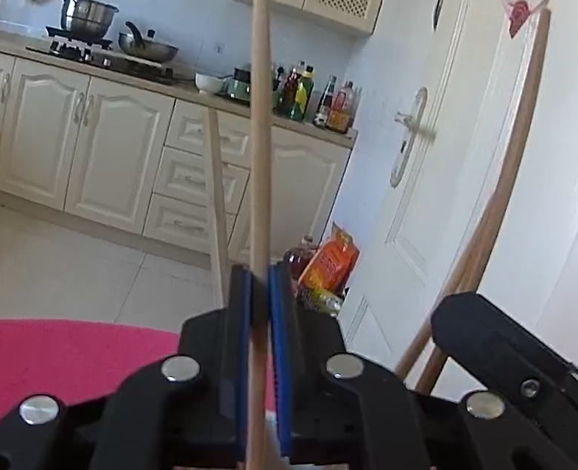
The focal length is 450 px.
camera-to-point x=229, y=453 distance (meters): 0.07
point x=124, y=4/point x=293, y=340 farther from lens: point x=124, y=4
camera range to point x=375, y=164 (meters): 1.67
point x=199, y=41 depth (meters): 2.20
